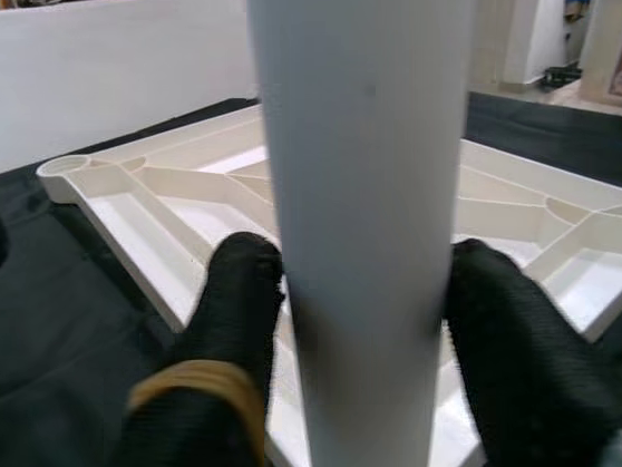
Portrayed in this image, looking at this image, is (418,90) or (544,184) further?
(544,184)

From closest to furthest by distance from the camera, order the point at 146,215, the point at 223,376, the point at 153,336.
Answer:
the point at 223,376 < the point at 153,336 < the point at 146,215

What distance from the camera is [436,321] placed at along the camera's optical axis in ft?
0.293

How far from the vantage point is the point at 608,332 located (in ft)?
0.967

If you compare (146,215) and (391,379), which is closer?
(391,379)

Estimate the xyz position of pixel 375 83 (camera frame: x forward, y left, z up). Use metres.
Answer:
(0.066, -0.009, 0.022)

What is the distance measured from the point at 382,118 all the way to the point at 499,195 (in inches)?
15.88

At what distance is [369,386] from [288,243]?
0.033 m

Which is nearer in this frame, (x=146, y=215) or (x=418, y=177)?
(x=418, y=177)

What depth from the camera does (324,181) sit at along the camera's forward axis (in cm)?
7.4

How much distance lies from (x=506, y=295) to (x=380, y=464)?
50 mm

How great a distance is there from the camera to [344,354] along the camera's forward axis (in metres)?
0.088

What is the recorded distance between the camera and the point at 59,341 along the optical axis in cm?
32.5

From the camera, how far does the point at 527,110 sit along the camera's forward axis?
0.660 meters

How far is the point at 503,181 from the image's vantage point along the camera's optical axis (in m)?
0.433

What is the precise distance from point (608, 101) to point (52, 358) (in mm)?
784

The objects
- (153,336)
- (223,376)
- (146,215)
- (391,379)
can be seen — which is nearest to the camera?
(223,376)

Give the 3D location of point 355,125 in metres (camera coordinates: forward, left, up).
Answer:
(0.069, -0.007, 0.016)

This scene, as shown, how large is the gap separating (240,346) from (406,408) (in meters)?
0.044

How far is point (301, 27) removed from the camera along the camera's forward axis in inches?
2.54

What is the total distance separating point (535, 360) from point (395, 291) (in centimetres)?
2.5

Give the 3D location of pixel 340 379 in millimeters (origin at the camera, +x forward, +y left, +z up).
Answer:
(91, -6, -29)

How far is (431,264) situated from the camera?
0.082 metres
